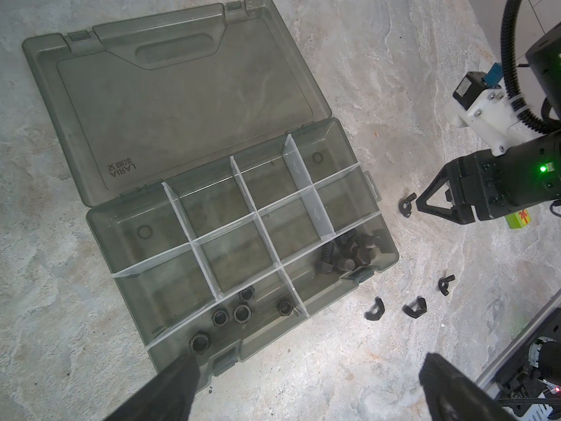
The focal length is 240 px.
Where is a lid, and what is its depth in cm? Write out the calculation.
Location: (165, 91)
Edges: (54, 125), (290, 35)
Size in the image = √((290 − 54)² + (125 − 35)²) = 253 px
True size ≈ 30.5 cm
Depth = focal length × true size / size in the image = 240 × 30.5 / 253 = 28.9 cm
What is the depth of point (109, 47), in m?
0.290
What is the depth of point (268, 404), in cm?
29.5
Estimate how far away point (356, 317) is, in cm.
34.0
